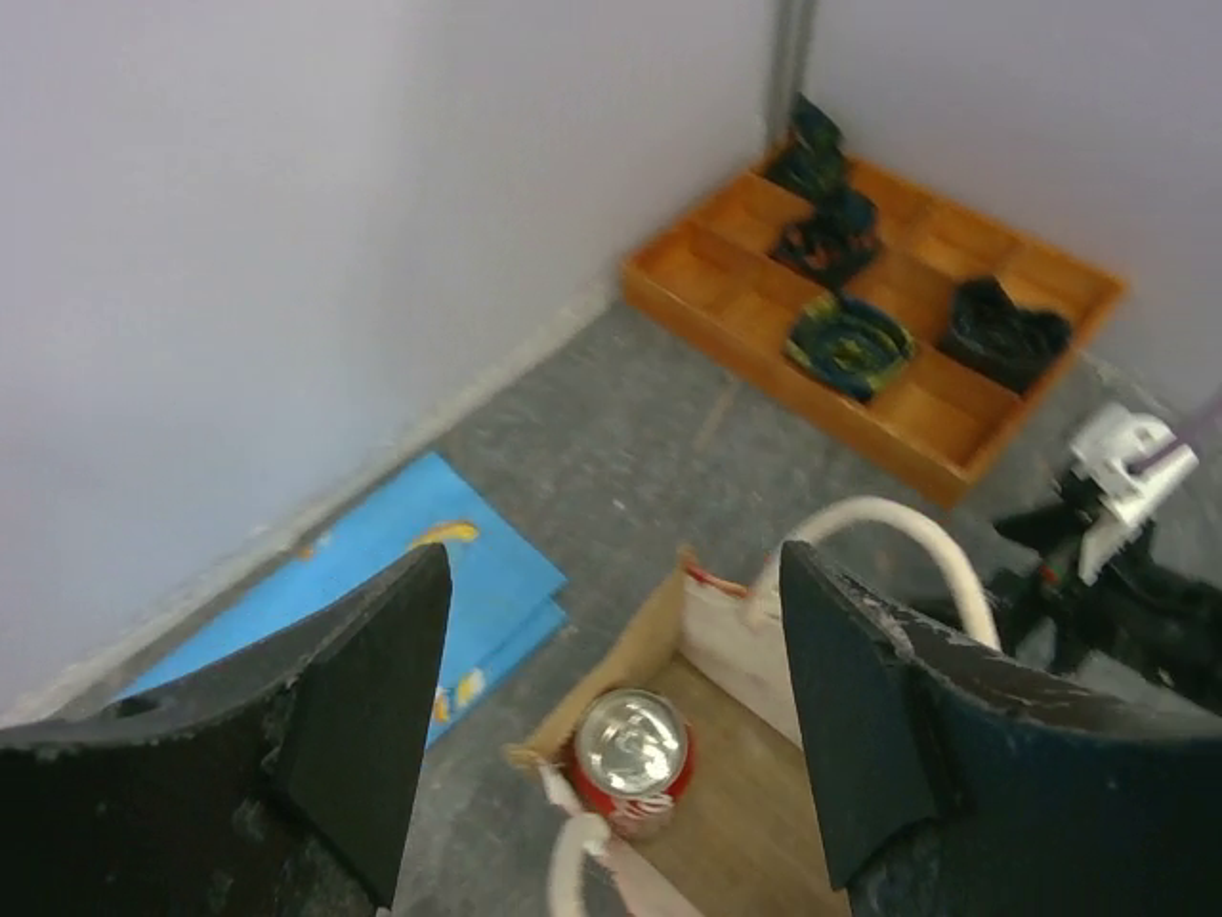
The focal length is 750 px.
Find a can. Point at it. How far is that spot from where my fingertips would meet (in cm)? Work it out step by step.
Where the fingertips would meet: at (610, 553), depth ≈ 14.9 cm
Can: at (634, 740), depth ≈ 37.5 cm
Forward = object depth - fingertip depth = 37.5 - 14.9 = 22.6 cm
Right of the fingertips ≈ 0.9 cm
Down from the fingertips ≈ 12.4 cm
Distance = √(forward² + right² + down²) = √(22.6² + 0.9² + 12.4²) = 25.8 cm
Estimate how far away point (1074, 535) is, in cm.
38.3
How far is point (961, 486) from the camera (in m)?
0.532
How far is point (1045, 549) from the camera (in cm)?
48.1
